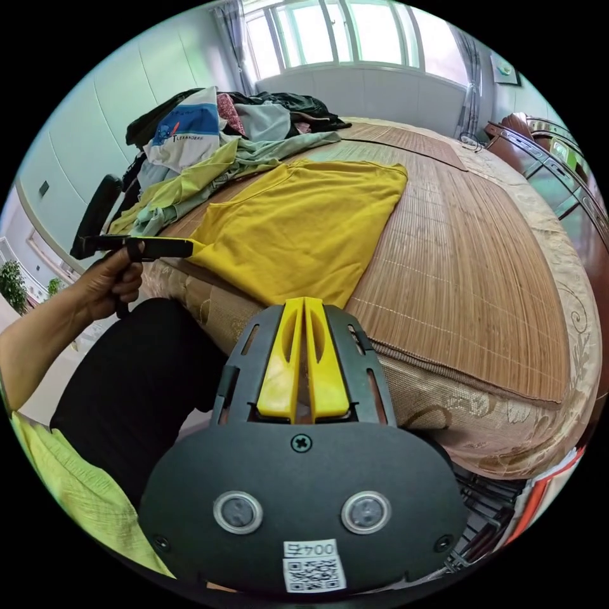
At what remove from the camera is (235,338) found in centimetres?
23.8

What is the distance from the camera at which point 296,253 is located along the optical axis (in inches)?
9.33

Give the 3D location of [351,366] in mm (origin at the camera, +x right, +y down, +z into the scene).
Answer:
(20, 26, 75)

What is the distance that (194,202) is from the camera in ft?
1.33

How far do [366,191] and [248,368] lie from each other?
1.203 ft

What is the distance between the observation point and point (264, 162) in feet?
1.49

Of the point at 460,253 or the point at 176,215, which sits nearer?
the point at 460,253

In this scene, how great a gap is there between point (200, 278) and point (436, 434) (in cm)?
41.3

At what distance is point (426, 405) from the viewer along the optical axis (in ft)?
0.49

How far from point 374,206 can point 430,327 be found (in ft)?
0.72

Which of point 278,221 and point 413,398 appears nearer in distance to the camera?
point 413,398

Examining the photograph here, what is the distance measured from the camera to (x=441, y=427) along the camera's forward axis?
142 mm

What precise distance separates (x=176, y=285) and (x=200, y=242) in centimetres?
9.5

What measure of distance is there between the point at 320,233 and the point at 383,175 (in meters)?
0.27

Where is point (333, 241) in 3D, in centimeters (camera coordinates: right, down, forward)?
(4.0, -9.2, 23.3)

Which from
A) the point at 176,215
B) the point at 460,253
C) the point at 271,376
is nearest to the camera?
the point at 271,376

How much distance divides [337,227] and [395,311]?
0.15 m

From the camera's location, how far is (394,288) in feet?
0.69

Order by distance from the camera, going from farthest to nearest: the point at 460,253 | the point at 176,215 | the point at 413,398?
the point at 176,215, the point at 460,253, the point at 413,398

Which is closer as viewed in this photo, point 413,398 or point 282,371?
point 282,371

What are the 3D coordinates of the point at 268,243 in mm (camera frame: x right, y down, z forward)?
(-55, -96, 254)

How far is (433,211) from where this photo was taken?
286 millimetres

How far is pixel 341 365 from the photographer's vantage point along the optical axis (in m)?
0.07
